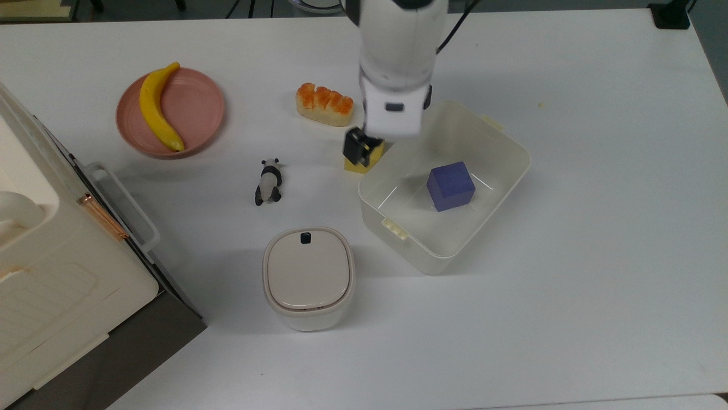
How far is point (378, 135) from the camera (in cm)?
58.1
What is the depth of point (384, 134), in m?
0.578
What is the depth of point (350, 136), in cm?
67.9
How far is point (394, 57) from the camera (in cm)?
51.3
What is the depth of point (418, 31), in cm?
48.1
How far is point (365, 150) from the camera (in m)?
0.723
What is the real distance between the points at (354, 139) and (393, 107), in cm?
11.2
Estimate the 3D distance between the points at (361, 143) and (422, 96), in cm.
12.6
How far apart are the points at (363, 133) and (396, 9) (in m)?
0.235
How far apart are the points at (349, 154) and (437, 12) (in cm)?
28.3
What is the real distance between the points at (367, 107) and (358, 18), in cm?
9.6
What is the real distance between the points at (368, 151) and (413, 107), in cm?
15.5
